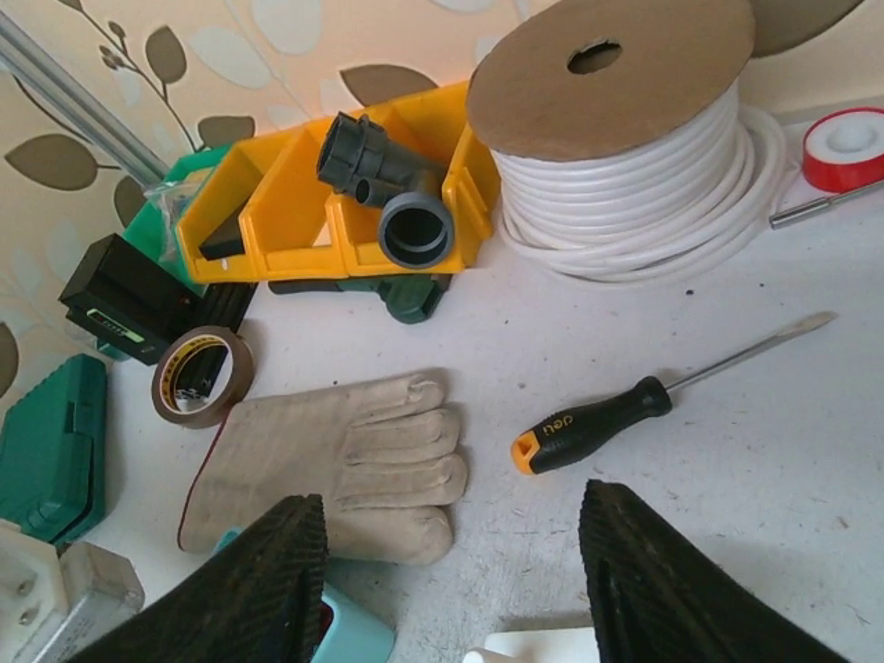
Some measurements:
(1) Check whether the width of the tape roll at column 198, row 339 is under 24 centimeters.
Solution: yes
